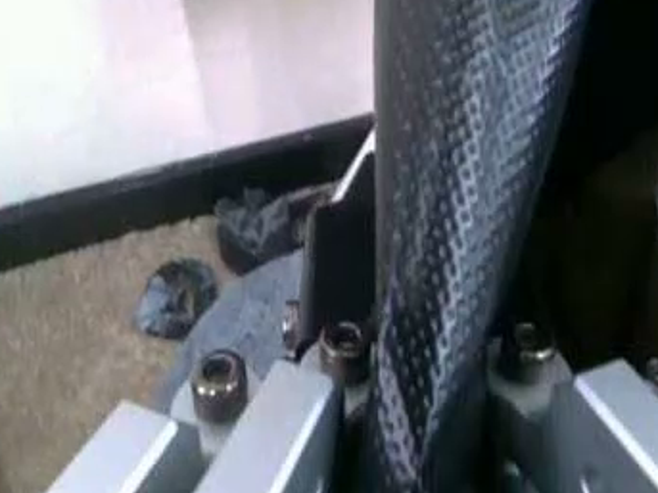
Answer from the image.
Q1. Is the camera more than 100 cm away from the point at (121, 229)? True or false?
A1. False.

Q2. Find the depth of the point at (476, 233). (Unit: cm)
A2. 8.5 cm.

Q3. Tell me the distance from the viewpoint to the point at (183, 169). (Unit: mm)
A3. 497 mm.

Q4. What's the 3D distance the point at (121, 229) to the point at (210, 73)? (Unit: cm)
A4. 14.0 cm.

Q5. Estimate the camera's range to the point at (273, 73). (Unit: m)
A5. 0.460 m.

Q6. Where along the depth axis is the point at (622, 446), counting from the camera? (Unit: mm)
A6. 74 mm.

